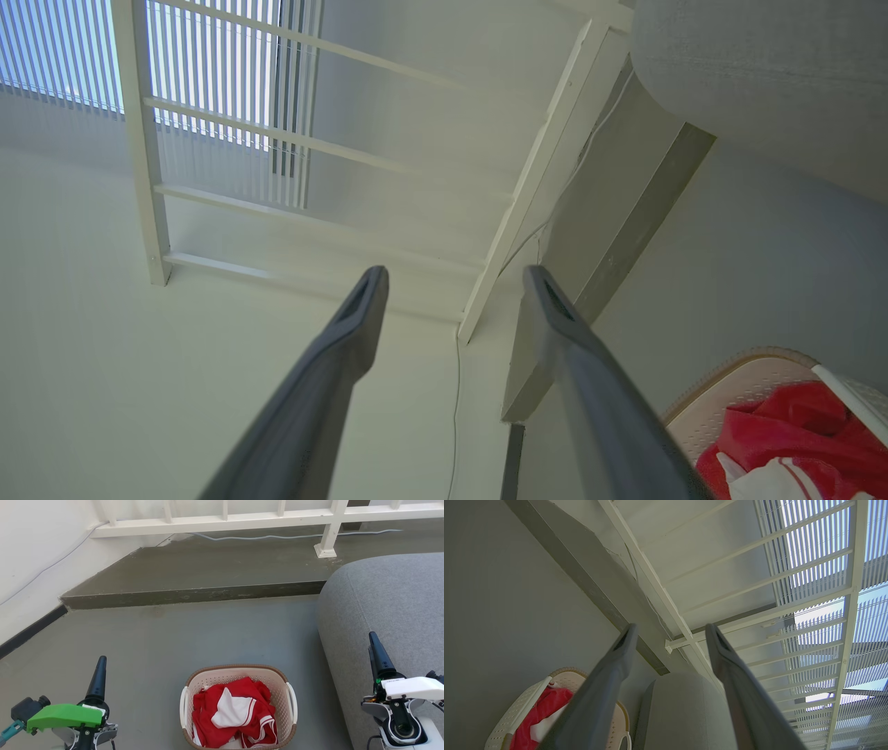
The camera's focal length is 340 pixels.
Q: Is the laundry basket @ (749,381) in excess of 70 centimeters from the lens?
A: nope
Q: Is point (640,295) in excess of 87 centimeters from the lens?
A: nope
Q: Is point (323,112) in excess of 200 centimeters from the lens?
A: nope
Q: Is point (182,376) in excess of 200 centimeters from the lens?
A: nope
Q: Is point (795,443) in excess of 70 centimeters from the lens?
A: nope
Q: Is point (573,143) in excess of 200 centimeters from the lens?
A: nope
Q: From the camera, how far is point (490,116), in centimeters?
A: 90.9 centimeters
